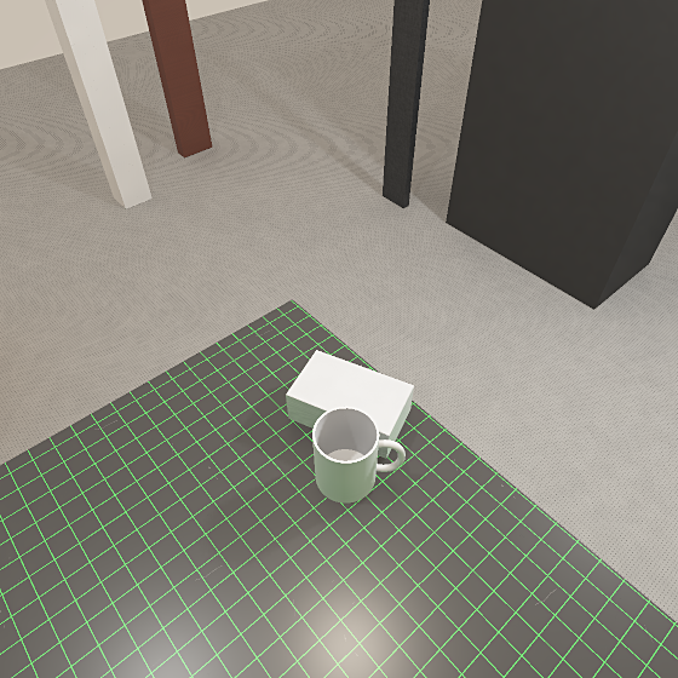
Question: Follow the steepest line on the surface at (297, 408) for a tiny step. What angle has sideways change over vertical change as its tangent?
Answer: about 0°

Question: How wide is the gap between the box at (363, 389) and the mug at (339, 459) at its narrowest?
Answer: about 0.6 centimetres

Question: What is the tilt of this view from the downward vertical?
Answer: about 43°

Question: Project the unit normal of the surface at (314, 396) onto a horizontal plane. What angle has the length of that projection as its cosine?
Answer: about 90°

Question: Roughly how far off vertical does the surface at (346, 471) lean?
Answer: about 0°

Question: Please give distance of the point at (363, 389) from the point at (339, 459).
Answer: about 10.6 centimetres

